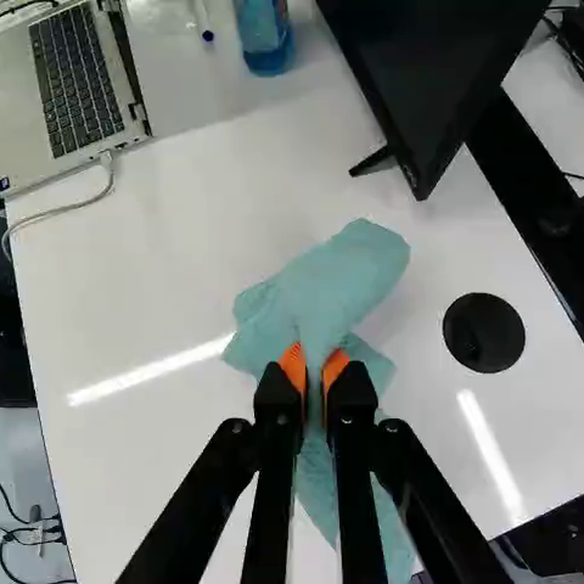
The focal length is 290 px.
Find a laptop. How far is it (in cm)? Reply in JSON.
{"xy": [71, 91], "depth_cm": 39.6}
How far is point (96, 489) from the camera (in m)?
0.299
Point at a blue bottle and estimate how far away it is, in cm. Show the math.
Position in the image: (265, 37)
Opposite edges: (239, 40), (291, 31)
Span in the image = sqrt((291 - 239)**2 + (40 - 31)**2) = 53 px
Actual span ~ 7.2 cm
Distance from the camera = focal length * actual span / span in the image = 290 * 7.2 / 53 = 39.4 cm
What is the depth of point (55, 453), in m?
0.308
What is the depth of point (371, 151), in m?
0.378
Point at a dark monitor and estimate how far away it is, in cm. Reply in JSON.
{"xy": [428, 62], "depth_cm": 22.6}
